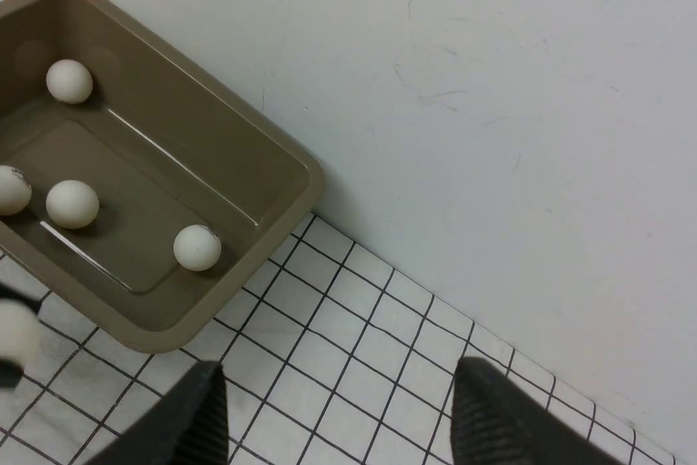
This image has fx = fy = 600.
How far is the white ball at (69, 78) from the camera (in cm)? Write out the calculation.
True size ≈ 3.9 cm
Edge pixels: (69, 59), (69, 103)
Size in pixels = 103 − 59 = 44 px
Distance from the camera = focal length × true size ÷ size in pixels = 600 × 3.9 ÷ 44 = 53.2 cm
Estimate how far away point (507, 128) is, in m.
0.436
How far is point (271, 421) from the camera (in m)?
0.480
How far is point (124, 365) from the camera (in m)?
0.466
